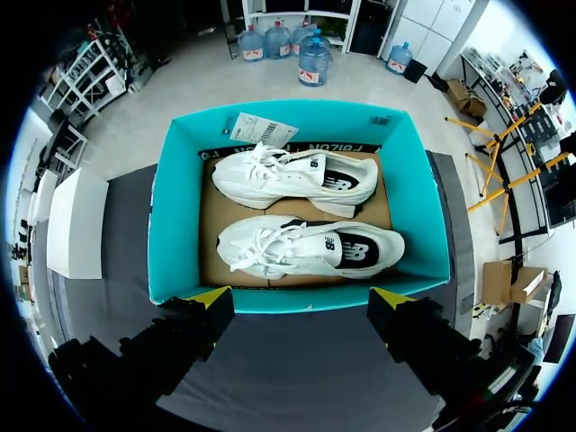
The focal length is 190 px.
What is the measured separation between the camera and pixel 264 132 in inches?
12.07

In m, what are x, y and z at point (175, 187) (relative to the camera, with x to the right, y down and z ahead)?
(-0.206, -0.055, 0.257)

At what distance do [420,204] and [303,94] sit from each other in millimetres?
1579

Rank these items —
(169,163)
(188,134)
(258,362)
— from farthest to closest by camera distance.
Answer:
(258,362), (188,134), (169,163)

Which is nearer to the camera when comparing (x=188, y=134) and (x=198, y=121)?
(x=198, y=121)

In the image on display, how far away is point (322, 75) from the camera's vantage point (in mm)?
1305

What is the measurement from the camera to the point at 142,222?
341 mm

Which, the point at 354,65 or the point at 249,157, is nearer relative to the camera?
the point at 249,157

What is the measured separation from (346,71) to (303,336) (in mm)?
2240

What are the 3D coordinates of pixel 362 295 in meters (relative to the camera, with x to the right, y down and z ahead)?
(0.075, 0.092, 0.214)

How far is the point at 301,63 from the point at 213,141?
151.6 cm

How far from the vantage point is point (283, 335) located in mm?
312

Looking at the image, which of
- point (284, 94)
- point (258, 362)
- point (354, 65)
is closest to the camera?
point (258, 362)

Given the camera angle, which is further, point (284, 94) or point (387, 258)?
point (284, 94)

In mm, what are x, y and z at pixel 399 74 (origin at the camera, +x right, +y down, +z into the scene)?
(1218, -1844, 1589)

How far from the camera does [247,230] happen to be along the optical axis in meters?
0.286

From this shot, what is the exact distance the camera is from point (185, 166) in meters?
0.286

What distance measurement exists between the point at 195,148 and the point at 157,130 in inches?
66.94

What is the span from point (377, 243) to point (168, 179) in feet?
1.162

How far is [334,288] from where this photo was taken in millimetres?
296

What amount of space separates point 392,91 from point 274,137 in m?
1.986

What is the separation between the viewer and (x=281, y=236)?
0.256m

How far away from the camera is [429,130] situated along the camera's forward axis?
139.7 centimetres
